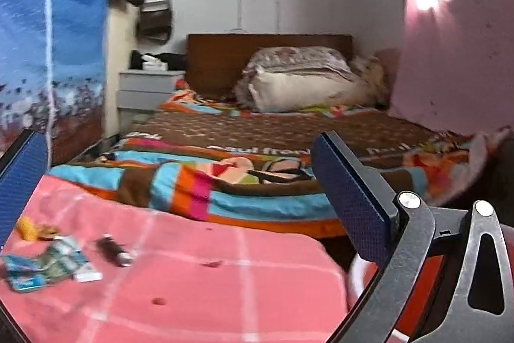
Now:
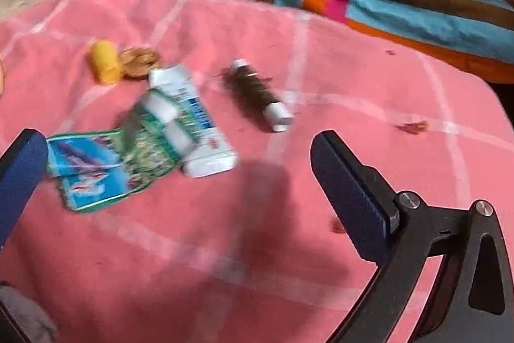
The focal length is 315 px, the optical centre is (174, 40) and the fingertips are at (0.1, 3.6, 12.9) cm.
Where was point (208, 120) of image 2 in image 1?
[86, 259]
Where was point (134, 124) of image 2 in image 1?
[48, 254]
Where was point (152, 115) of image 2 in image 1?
[57, 250]
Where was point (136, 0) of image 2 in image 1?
[42, 197]
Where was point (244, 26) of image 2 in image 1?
[111, 218]
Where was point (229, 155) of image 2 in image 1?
[98, 273]
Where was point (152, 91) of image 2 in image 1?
[57, 241]
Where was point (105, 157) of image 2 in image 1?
[34, 267]
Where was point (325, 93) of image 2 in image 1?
[156, 250]
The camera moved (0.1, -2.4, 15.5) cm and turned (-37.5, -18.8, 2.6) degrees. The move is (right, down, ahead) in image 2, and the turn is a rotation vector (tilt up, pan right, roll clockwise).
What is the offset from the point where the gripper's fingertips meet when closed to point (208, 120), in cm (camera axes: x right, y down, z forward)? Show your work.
In image 1: (86, 259)
Lens distortion: too large to triangulate
Estimated depth ≈ 14.7 cm
Right of the camera = (x - centre x) * depth / focal length = (208 - 174) * 14.7 / 315 = 1.6 cm
Down from the camera = (y - centre y) * depth / focal length = (120 - 40) * 14.7 / 315 = 3.7 cm
Offset = (right, down, depth) - fingertips = (1.6, 3.7, 14.7) - (0.1, 3.6, 12.9) = (1.5, 0.1, 1.8) cm
Between the fingers? no
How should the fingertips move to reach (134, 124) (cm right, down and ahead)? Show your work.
In image 1: (48, 254)
Lens distortion: too large to triangulate
Estimated depth ≈ 13.4 cm
Right of the camera ≈ -1.8 cm
Down from the camera ≈ 3.7 cm
Offset = (right, down, depth) - fingertips = (-1.8, 3.7, 13.4) - (0.1, 3.6, 12.9) = (-1.9, 0.1, 0.5) cm
Between the fingers? yes
